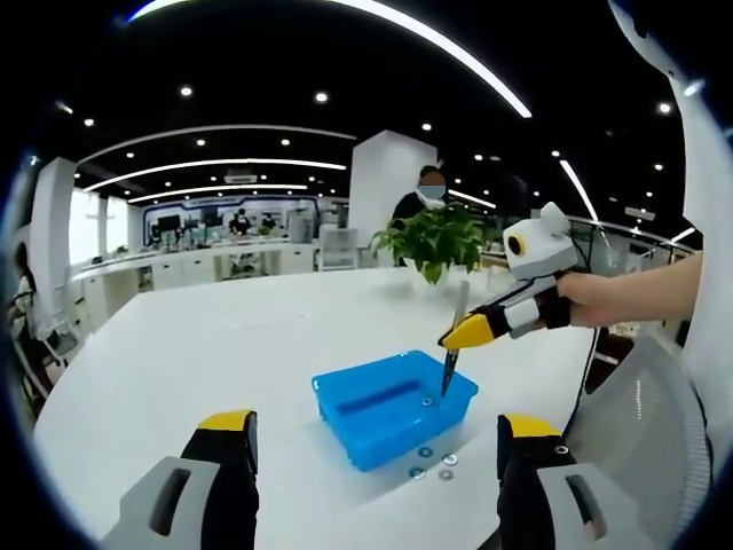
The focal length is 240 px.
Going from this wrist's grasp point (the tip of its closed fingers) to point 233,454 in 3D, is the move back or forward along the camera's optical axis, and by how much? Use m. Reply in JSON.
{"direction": "back", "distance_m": 0.056}

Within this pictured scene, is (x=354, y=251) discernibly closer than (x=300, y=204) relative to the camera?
Yes

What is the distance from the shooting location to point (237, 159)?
3.400m

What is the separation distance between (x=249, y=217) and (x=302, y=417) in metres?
5.387

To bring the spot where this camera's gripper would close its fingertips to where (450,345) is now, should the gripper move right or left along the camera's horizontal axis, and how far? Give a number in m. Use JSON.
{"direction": "right", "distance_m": 0.064}

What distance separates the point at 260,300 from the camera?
27.63 inches

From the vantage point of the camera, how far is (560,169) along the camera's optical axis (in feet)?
8.815

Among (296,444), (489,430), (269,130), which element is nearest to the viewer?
(296,444)

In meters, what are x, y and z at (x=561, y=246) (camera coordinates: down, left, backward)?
(-0.054, -0.190, -0.196)

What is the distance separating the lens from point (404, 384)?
1.113ft

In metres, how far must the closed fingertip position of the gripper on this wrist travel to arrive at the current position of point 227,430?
0.078

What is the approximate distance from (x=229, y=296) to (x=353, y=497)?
77.4 cm

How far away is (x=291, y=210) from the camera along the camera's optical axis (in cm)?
479.9

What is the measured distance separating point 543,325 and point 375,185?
3244 millimetres

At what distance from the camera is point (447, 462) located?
0.210m

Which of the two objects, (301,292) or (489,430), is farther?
(301,292)

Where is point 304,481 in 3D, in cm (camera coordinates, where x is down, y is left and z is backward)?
(17.7, 7.3, -17.6)

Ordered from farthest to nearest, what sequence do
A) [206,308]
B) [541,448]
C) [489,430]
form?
[206,308], [489,430], [541,448]

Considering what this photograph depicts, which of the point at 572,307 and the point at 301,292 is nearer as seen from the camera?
the point at 572,307

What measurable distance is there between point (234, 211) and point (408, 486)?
5614 mm

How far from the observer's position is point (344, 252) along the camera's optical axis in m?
2.961

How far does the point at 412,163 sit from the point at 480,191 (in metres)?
2.027

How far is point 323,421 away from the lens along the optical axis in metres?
0.266

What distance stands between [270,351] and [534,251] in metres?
0.449

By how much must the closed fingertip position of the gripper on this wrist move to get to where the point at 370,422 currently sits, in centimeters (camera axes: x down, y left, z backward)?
(9.2, 1.5, -15.2)

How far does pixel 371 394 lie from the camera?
0.311m

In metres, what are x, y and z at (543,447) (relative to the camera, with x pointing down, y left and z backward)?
(0.057, -0.062, -0.063)
